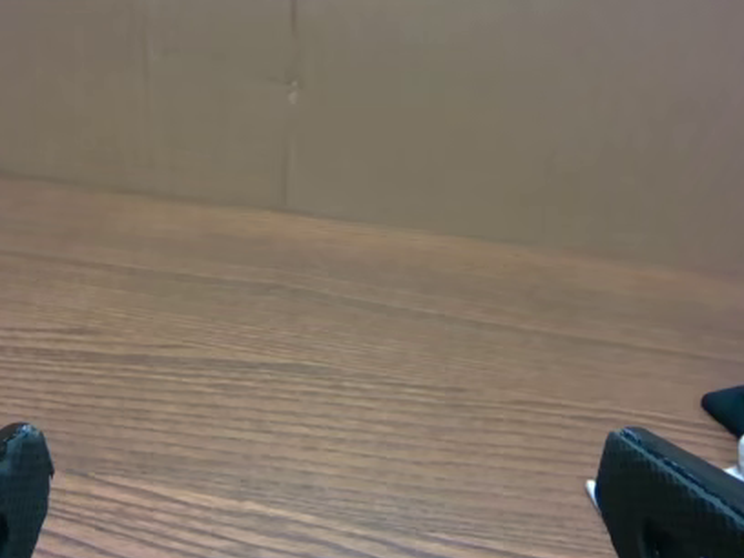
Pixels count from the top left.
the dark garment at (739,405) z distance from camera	15.2 inches.
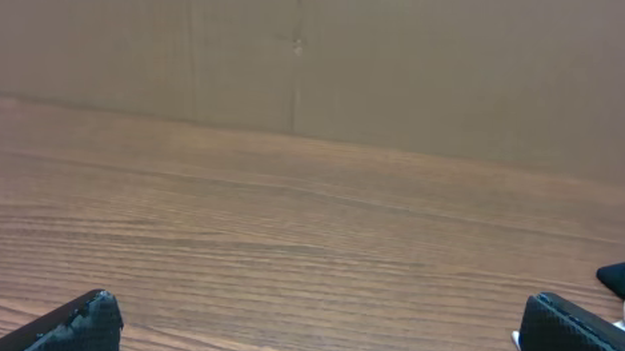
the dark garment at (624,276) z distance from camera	15.2 inches.
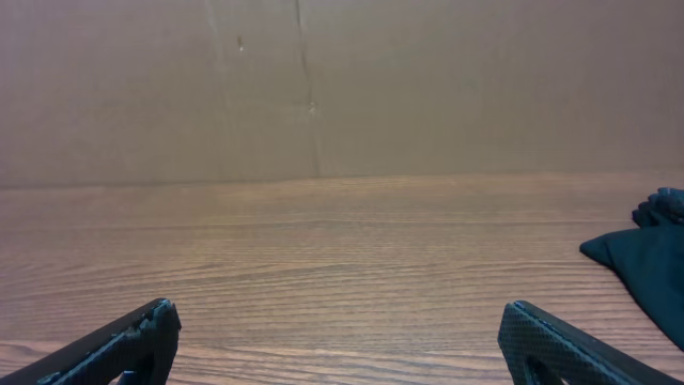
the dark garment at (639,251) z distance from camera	14.0 inches.
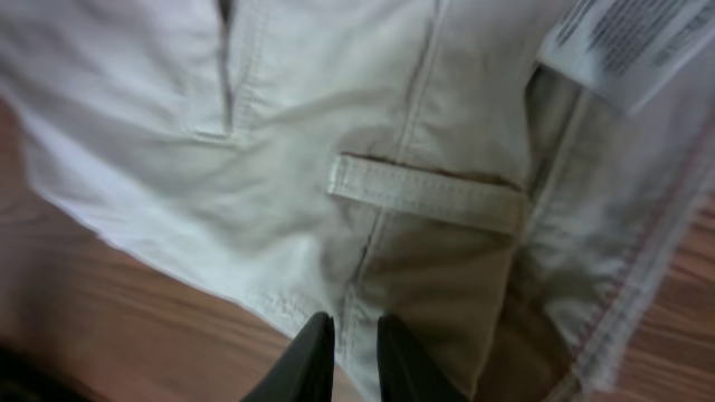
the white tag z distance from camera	4.5 inches.
